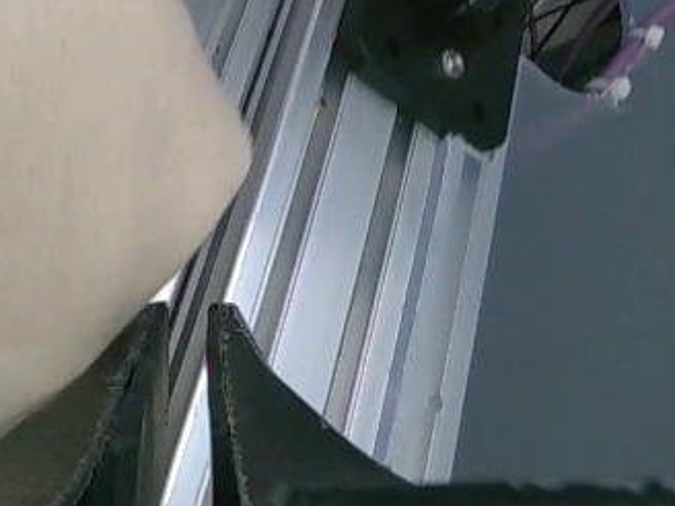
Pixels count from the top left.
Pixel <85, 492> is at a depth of 7.1 cm.
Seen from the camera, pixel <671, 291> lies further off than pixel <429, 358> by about 10.5 cm.
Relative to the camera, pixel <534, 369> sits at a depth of 28.0 cm.
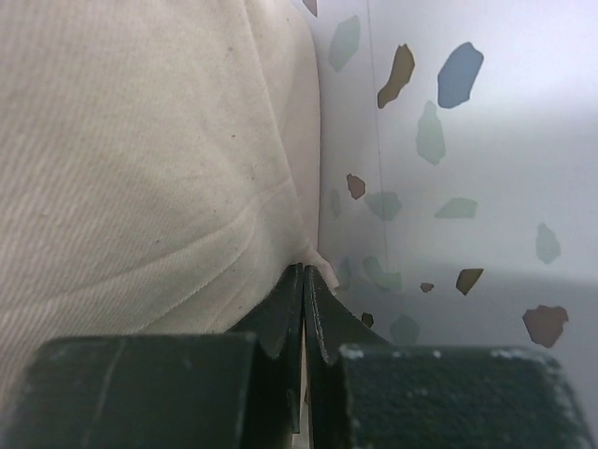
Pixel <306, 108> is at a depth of 13.8 cm.
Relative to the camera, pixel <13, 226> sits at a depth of 5.3 cm.
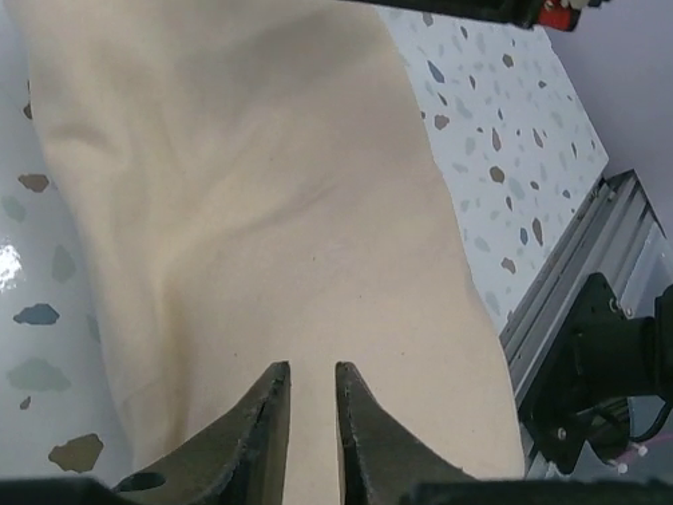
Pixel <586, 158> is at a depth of 56.7 cm.
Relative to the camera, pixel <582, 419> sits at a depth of 41.5 cm.
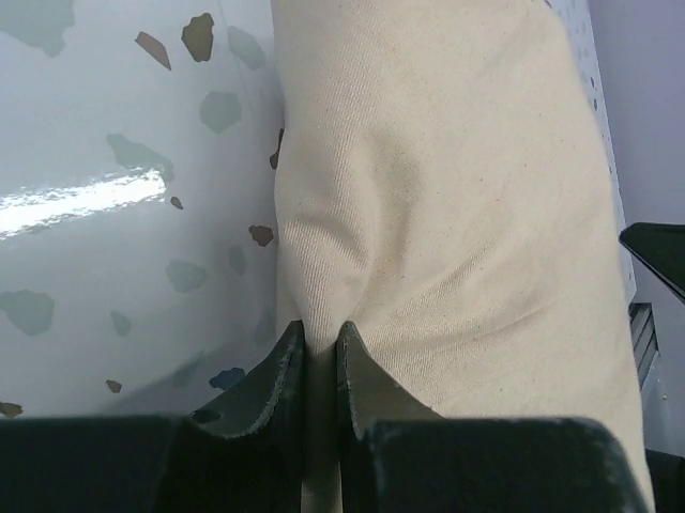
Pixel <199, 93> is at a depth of 15.3 cm.
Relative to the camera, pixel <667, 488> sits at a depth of 34.5 cm.
